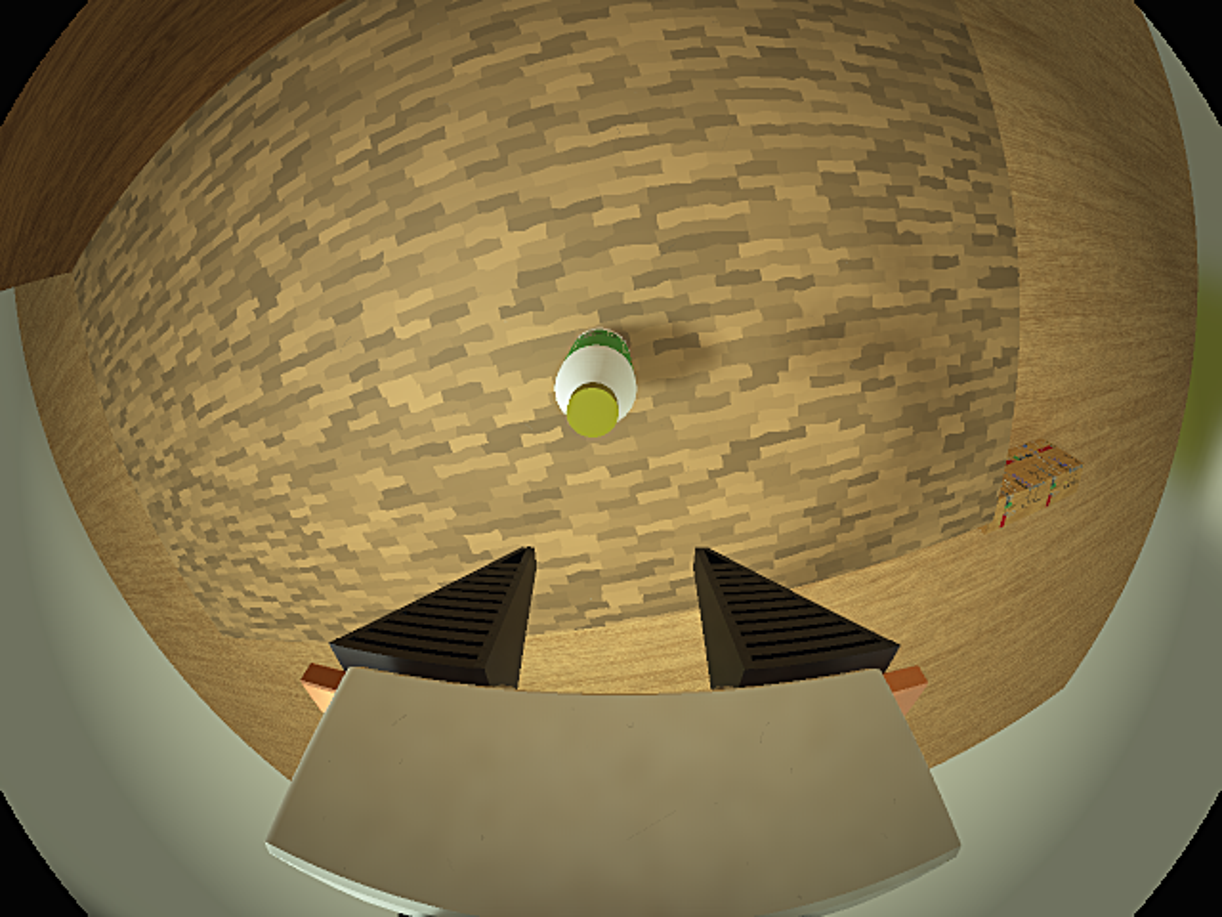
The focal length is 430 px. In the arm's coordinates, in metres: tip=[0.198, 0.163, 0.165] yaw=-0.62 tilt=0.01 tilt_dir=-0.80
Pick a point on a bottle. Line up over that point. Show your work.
Bottle: at (596, 367)
Going straight down, the gripper lands at: (613, 404)
Offset right in the picture: about -0.010 m
Offset up in the picture: about 0.014 m
Picture right, in the arm's axes = (cos(yaw), sin(yaw)) = (cos(-0.62), sin(-0.62)) = (0.814, -0.581)
Picture up, in the arm's axes = (-sin(yaw), cos(yaw)) = (0.581, 0.814)
Move = offset right * picture right + offset up * picture up = -0.010 * (0.814, -0.581) + 0.014 * (0.581, 0.814) = (0.000, 0.017) m
Target = tip + move = (0.198, 0.163) + (0.000, 0.017) = (0.198, 0.180) m
Length of the move = sqrt(0.000^2 + 0.017^2) = 0.017 m
Lined up before moving (within 0.02 m)? 0.017 < 0.02, so yes
